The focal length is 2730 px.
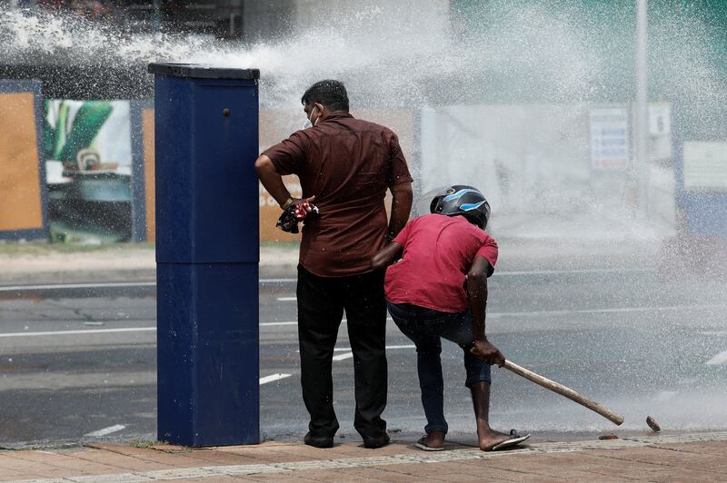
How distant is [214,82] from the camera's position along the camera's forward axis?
1311cm

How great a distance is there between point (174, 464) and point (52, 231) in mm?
31069

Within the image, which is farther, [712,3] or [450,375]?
[712,3]

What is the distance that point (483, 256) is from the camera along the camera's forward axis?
1305cm

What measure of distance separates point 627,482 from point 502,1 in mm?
26037

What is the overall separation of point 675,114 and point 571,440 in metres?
21.3

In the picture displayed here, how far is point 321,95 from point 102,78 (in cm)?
3316

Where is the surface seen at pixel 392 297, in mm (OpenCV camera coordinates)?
(140, 273, 13352)

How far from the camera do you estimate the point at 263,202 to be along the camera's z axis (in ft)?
137

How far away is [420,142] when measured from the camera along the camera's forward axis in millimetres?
38875

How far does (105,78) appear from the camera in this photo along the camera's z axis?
47.0 m

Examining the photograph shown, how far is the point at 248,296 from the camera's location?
13312 mm

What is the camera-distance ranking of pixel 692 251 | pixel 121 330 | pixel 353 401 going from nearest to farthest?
pixel 353 401
pixel 121 330
pixel 692 251

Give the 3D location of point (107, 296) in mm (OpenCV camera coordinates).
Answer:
(-3066, 659, 32719)

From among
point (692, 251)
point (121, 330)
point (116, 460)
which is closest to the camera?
point (116, 460)

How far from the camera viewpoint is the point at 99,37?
4828 centimetres

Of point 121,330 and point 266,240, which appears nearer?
point 121,330

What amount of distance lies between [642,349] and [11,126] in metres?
22.8

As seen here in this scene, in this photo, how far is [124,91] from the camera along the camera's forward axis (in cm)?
4572

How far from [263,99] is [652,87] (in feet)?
18.2

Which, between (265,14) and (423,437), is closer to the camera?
(423,437)

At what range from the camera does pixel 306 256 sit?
43.9 ft

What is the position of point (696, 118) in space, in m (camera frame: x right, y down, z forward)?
(4.42, -1.63, 36.19)
